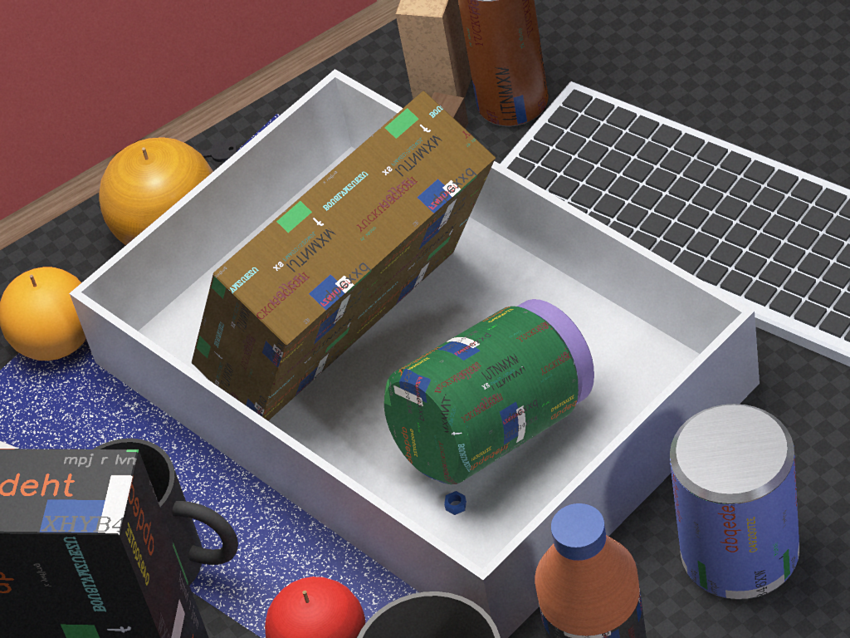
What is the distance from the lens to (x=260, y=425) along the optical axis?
1.643 metres

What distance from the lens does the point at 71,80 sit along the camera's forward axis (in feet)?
9.589

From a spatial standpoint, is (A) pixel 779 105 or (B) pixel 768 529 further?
(A) pixel 779 105

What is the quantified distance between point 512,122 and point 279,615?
1.543 feet

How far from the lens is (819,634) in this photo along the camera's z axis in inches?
61.98

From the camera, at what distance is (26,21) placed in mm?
2832

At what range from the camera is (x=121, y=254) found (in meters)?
1.756

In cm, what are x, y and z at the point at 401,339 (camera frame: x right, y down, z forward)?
(-1.6, 1.4, 176.7)

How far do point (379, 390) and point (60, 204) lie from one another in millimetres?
1328

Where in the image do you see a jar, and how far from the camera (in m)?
(488,390), 1.615 m

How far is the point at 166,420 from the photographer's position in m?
1.754

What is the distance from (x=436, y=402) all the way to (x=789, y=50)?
0.466m

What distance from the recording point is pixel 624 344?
1737 mm

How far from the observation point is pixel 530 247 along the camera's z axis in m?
1.796

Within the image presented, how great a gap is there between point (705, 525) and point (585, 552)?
0.423 ft

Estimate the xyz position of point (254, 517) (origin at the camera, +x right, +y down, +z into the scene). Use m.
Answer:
(-0.112, 0.130, 1.691)

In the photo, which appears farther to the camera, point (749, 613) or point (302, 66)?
point (302, 66)

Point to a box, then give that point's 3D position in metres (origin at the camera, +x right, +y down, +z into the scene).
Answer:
[434,46], at (0.007, -0.196, 1.855)
